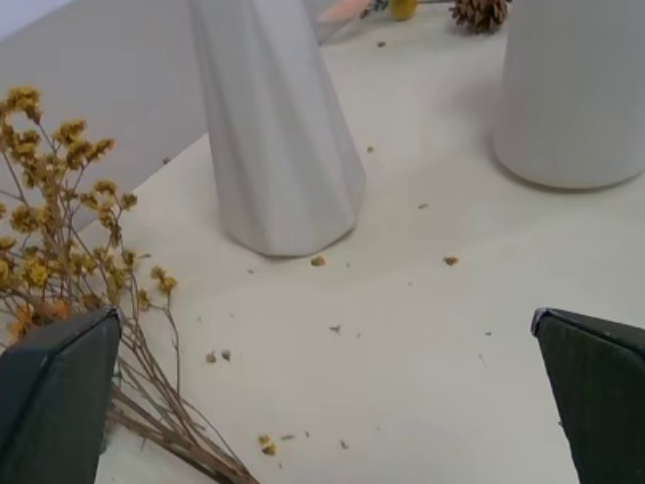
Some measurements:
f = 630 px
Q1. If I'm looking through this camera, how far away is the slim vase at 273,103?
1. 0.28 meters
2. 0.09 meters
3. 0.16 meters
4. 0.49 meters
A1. 1.

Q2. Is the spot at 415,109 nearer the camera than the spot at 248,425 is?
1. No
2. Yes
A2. 1.

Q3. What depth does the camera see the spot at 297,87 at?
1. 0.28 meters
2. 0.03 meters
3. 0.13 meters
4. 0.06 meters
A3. 1.

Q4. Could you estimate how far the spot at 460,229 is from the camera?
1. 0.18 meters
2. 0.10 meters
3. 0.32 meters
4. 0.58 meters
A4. 3.

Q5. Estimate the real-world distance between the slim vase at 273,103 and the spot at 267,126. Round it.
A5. 0.01 meters

